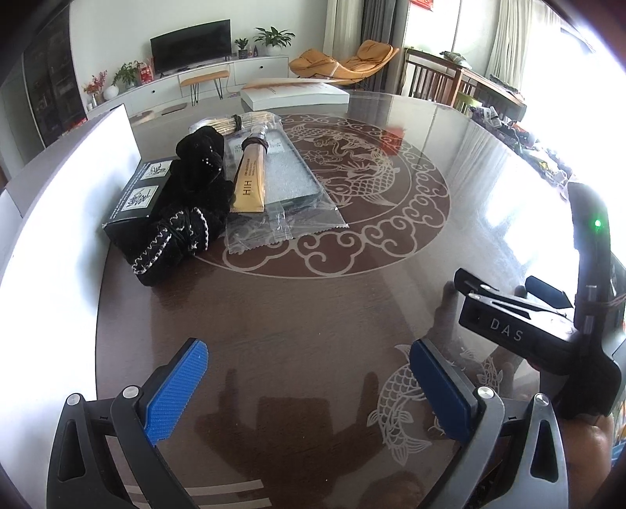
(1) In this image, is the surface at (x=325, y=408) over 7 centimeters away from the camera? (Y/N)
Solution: Y.
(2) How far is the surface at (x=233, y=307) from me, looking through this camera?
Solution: 15.6 centimeters.
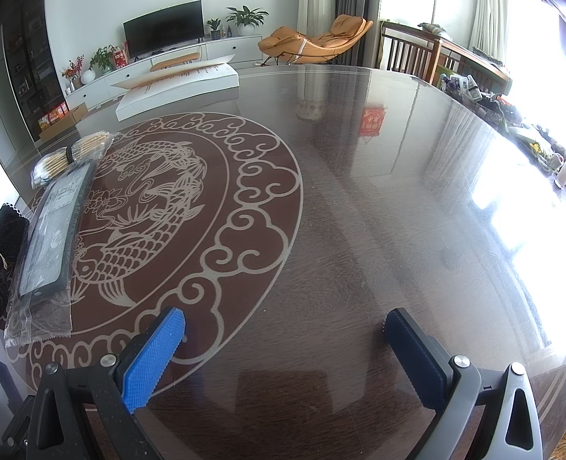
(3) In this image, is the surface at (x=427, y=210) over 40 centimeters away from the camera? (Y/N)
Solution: N.
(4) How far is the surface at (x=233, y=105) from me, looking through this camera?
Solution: 27.0 centimeters.
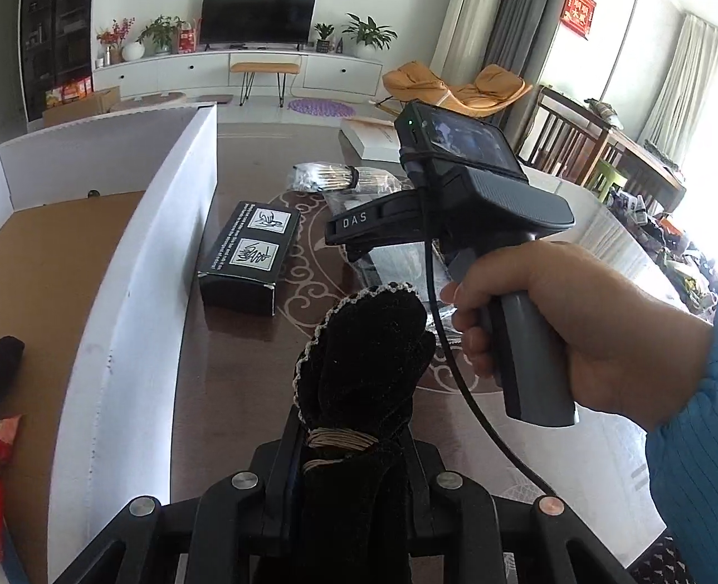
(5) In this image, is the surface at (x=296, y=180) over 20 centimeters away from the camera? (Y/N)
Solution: Y.
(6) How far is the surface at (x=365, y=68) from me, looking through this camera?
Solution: 236.5 centimeters.
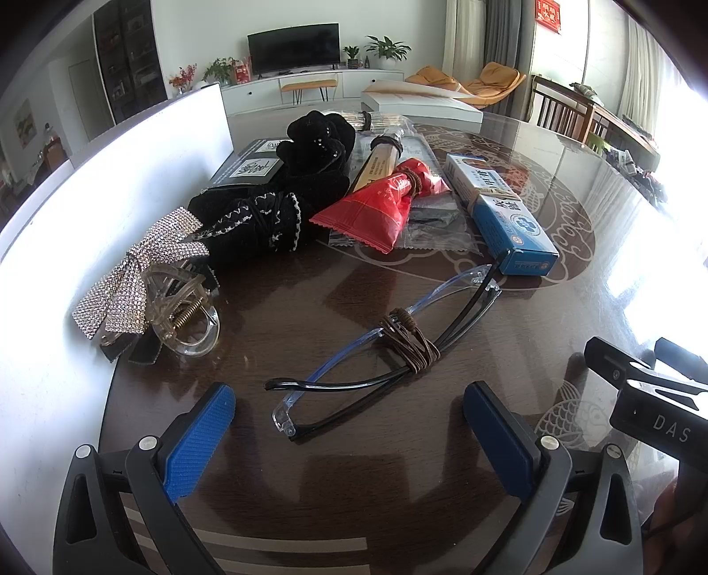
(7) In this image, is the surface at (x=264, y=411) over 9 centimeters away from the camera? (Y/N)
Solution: Y.
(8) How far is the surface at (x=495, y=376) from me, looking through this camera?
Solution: 11.5 centimeters.
